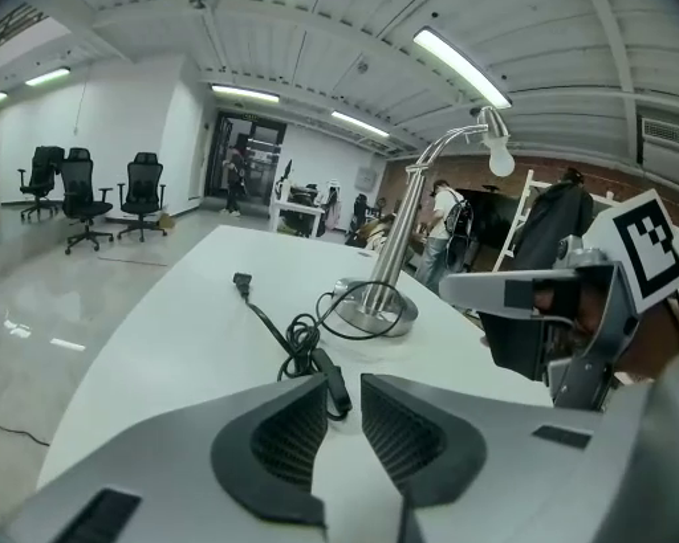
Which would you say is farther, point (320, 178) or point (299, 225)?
point (320, 178)

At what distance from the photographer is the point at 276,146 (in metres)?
4.436

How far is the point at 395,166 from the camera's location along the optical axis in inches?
190.80

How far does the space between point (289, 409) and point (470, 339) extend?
37.6 centimetres

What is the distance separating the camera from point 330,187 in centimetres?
257.9

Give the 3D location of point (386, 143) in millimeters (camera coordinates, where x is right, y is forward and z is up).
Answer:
(1093, 4229, 3036)

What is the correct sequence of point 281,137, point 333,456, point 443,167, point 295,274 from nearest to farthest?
point 333,456
point 295,274
point 443,167
point 281,137

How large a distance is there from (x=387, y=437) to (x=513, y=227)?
103.32 inches

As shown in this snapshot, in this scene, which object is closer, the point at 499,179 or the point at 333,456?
the point at 333,456

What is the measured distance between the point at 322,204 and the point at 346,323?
2.511 m

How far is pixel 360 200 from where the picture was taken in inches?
171.09

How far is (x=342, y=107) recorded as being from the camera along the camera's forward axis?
3.253 meters

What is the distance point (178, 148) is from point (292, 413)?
14.451ft

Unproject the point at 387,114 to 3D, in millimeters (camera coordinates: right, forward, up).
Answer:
(916, 3271, 3056)

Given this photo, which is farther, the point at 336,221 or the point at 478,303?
the point at 336,221

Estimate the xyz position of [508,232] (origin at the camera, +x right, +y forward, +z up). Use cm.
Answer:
(211.2, 204.1, 51.5)

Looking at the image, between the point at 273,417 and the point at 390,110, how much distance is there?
4.388 m

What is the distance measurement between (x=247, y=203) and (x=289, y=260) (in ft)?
16.783

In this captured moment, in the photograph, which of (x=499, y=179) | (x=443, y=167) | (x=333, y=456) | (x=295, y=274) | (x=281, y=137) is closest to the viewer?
(x=333, y=456)

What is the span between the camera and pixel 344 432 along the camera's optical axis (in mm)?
134

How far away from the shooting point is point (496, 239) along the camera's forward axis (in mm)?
2176

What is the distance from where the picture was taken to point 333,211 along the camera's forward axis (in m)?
2.749

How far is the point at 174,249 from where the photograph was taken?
2046mm
